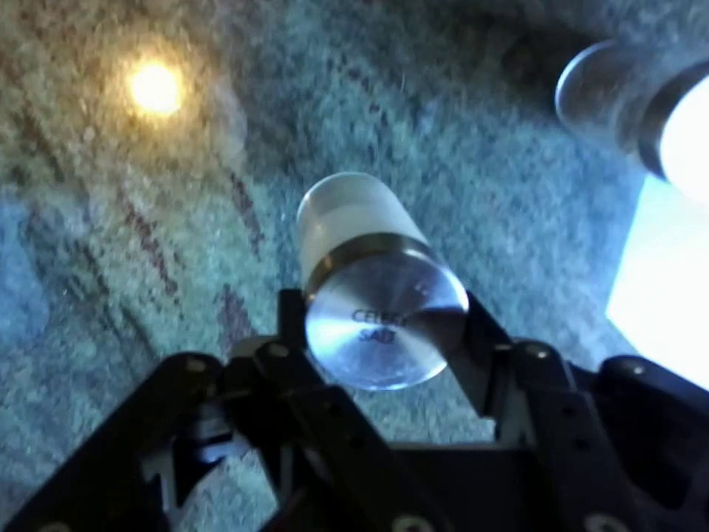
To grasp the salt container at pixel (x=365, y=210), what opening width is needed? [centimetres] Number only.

4.1

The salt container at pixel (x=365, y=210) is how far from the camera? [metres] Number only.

0.173

